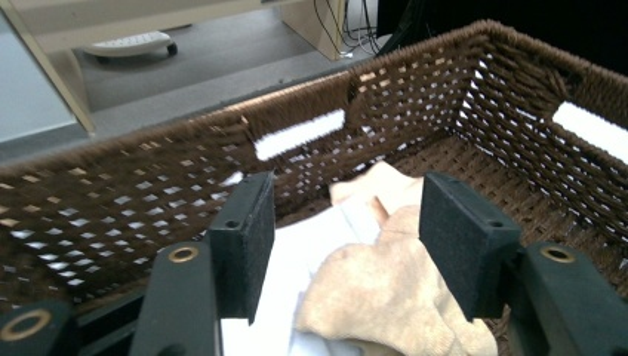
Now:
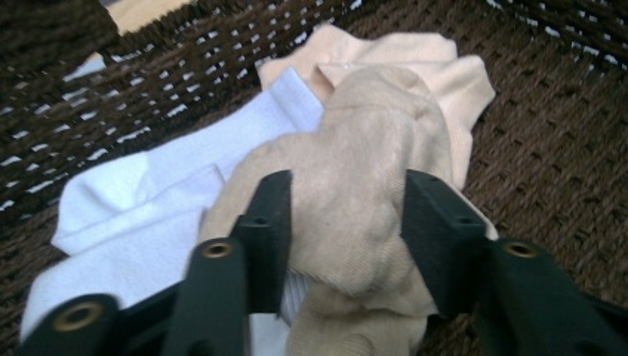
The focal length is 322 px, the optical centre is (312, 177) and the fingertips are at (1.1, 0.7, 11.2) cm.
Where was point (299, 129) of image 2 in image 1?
[361, 241]
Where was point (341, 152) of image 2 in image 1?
[395, 264]
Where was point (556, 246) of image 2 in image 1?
out of view
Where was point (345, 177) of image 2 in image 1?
[400, 283]
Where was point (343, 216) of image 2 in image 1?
[402, 309]
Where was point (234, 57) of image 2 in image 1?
[316, 177]
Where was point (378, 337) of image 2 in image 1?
out of view
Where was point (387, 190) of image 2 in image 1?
[430, 295]
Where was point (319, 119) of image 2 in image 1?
[376, 236]
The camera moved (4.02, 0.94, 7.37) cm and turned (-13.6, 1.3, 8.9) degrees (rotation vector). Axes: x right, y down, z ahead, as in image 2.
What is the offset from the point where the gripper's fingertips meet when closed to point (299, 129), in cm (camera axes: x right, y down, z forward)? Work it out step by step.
In image 1: (361, 241)
Lens distortion: small
Corrected for the turn = (361, 241) rotated by (13.6, -1.3, -8.9) degrees = (356, 156)
Parallax in x = 356 - 299 = 57 px
Pixels from centre = 356 - 312 = 44 px
Depth = (focal length * move right - pixels from centre * move ahead) / parallax = (322 * 4.02 - 44 * 7.37) / 57 = (1294.44 - 324.28) / 57 = 970.16 / 57 = 17.0 cm
Right of the camera = (x - centre x) * depth / focal length = (299 - 312) * 17.0 / 322 = -0.7 cm
Down from the camera = (y - centre y) * depth / focal length = (129 - 177) * 17.0 / 322 = -2.5 cm
From the fingertips = (right, down, depth) - fingertips = (-0.7, -2.5, 17.0) - (1.1, 0.7, 11.2) = (-1.8, -3.2, 5.8) cm
Would closing now pinch that exact spot? no
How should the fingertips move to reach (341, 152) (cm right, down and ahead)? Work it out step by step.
In image 1: (395, 264)
Lens distortion: small
Corrected for the turn = (395, 264) rotated by (13.6, -1.3, -8.9) degrees = (391, 173)
Parallax in x = 391 - 341 = 50 px
Pixels from centre = 391 - 312 = 79 px
Depth = (focal length * move right - pixels from centre * move ahead) / parallax = (322 * 4.02 - 79 * 7.37) / 50 = (1294.44 - 582.23) / 50 = 712.21 / 50 = 14.2 cm
Right of the camera = (x - centre x) * depth / focal length = (341 - 312) * 14.2 / 322 = 1.3 cm
Down from the camera = (y - centre y) * depth / focal length = (152 - 177) * 14.2 / 322 = -1.1 cm
From the fingertips = (right, down, depth) - fingertips = (1.3, -1.1, 14.2) - (1.1, 0.7, 11.2) = (0.2, -1.8, 3.0) cm
Would closing now pinch that exact spot? no
